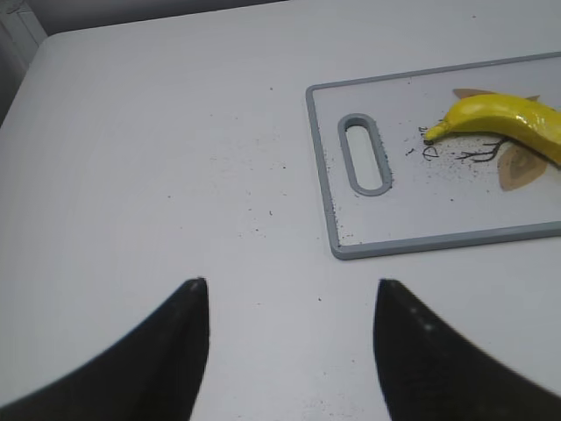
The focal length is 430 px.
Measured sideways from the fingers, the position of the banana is 21.7 centimeters to the right.
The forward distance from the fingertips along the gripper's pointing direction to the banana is 29.6 centimeters.
